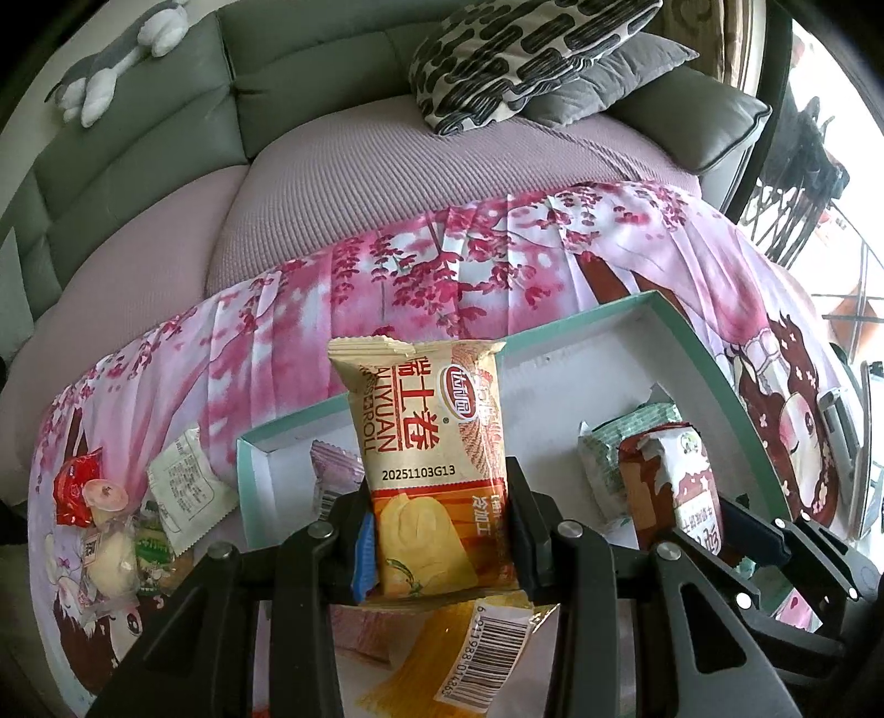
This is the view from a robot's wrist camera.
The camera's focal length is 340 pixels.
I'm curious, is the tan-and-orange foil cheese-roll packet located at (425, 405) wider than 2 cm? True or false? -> true
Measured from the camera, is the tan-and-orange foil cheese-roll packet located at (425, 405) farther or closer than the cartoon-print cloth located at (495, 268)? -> closer
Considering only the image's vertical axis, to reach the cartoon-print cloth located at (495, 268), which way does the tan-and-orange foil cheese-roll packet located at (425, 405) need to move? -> up
